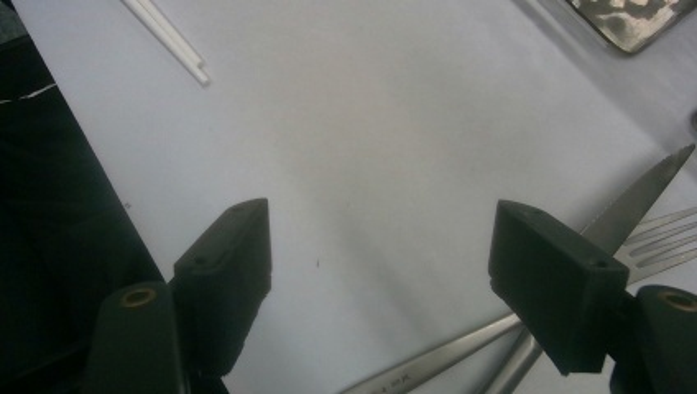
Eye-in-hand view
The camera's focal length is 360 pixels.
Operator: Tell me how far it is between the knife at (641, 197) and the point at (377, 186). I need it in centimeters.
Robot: 13
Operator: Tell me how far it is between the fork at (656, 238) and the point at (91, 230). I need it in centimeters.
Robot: 31
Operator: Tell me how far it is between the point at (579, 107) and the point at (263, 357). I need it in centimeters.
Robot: 21
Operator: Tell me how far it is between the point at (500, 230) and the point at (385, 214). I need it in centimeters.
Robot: 8
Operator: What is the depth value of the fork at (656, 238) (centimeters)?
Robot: 17
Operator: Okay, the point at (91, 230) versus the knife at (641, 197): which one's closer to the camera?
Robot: knife at (641, 197)
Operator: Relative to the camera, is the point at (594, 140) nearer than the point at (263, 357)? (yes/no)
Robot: no
